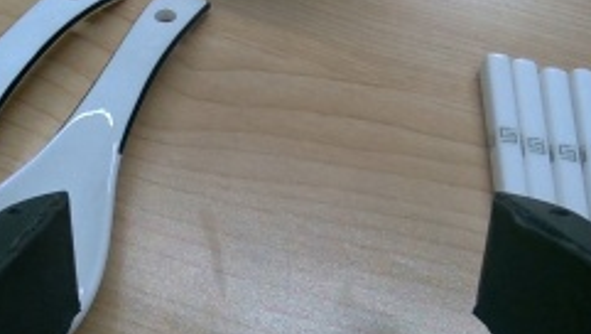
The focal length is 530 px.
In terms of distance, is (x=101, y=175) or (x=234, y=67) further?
(x=234, y=67)

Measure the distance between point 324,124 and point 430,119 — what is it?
0.03m

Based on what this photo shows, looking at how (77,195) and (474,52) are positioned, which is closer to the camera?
(77,195)

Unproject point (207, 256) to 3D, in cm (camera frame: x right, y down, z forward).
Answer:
(-2.3, 2.3, 13.3)

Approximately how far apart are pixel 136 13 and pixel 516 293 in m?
0.14

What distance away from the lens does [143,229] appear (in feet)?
0.44

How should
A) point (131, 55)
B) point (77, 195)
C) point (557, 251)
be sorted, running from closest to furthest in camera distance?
point (557, 251), point (77, 195), point (131, 55)

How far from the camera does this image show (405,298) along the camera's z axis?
13.3 cm

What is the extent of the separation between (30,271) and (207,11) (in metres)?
0.12

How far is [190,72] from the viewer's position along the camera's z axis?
0.16 meters

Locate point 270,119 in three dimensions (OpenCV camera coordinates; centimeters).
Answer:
(-0.8, -1.4, 15.7)

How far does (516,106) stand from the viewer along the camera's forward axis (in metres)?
0.16

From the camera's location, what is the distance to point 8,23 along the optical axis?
0.546 ft

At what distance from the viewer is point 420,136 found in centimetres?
16.0

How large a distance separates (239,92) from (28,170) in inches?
2.55

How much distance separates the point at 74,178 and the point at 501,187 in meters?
0.11

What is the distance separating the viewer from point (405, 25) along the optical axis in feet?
0.60

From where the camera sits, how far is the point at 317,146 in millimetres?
154

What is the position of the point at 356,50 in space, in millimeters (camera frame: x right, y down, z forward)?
(19, -37, 175)

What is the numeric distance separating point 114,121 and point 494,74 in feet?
0.36

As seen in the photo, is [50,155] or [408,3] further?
[408,3]

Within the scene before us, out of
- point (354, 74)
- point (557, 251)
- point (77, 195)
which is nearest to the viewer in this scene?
point (557, 251)

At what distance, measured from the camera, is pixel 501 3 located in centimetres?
19.2
